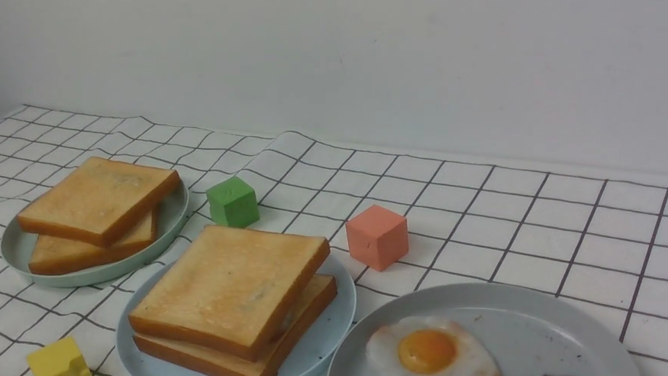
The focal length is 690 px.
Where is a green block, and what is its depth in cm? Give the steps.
Position in the image: (233, 206)
Edges: (210, 208), (256, 198)
Size in the image = √((256 - 210)² + (208 - 198)²) = 47 px
Physical size ≈ 4.4 cm
Distance from the camera = focal length · physical size / size in the image = 690 · 4.4 / 47 = 64.6 cm
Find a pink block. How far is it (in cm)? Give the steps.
Position in the image: (379, 227)
Edges: (348, 222), (407, 251)
Size in the image = √((407 - 348)² + (251 - 222)²) = 66 px
Physical size ≈ 5.5 cm
Distance from the camera = focal length · physical size / size in the image = 690 · 5.5 / 66 = 57.5 cm
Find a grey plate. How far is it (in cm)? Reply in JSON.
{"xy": [543, 338], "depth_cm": 47.2}
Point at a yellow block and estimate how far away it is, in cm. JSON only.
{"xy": [57, 364], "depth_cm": 50.0}
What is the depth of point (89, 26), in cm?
85.0
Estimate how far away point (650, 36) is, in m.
0.535
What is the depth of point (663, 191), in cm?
57.5
